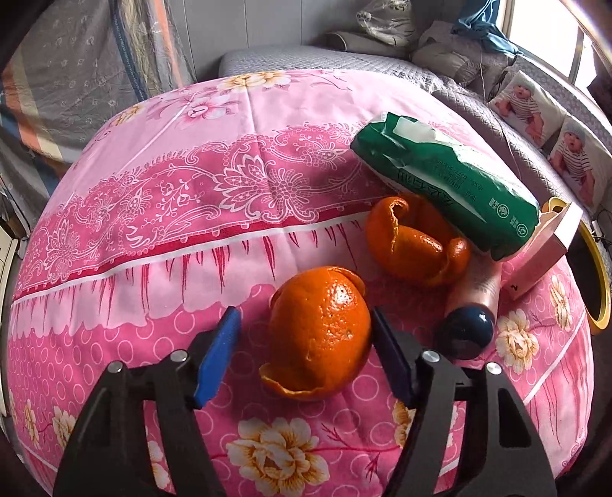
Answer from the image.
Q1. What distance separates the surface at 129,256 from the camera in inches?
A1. 5.6

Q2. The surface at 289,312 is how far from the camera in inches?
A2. 3.7

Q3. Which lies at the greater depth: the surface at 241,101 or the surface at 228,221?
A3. surface at 241,101

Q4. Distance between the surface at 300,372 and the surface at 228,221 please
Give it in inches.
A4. 4.6

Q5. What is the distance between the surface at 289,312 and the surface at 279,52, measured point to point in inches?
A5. 58.8

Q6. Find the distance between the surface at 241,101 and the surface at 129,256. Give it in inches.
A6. 10.1

